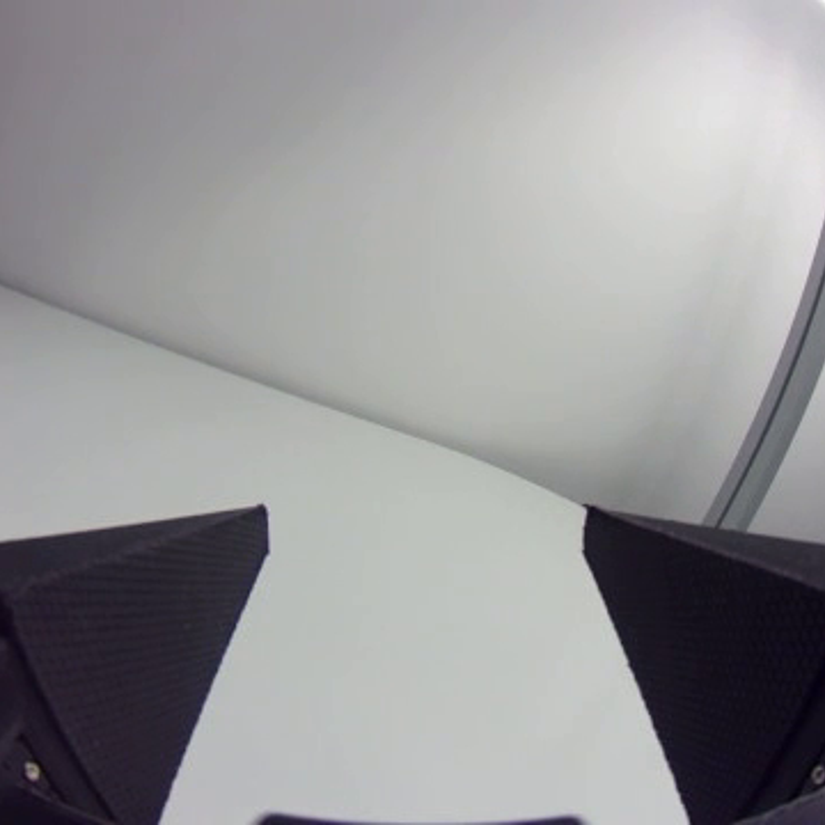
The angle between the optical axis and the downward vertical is 75 degrees.
